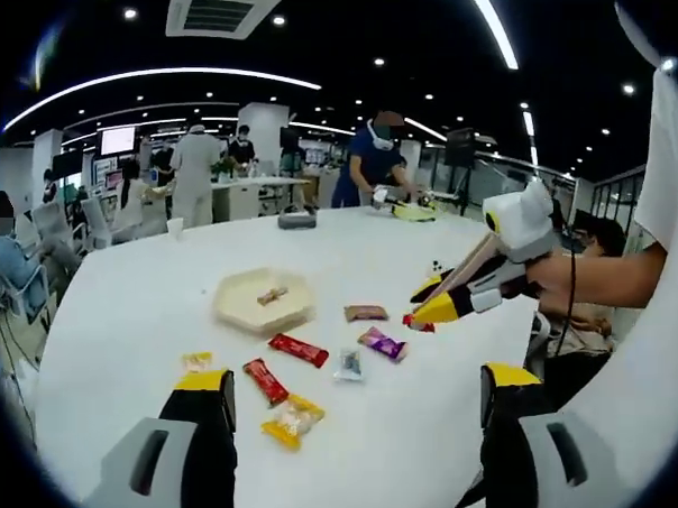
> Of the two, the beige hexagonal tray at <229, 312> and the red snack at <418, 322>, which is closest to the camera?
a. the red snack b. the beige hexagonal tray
a
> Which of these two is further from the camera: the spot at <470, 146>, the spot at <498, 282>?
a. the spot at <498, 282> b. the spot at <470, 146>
b
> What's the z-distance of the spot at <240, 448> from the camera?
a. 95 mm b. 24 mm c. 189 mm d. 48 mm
c
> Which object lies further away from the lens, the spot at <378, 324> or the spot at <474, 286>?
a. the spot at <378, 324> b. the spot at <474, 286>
a
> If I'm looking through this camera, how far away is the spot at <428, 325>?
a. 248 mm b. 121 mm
a
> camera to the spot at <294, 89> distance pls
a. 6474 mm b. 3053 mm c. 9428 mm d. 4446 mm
d
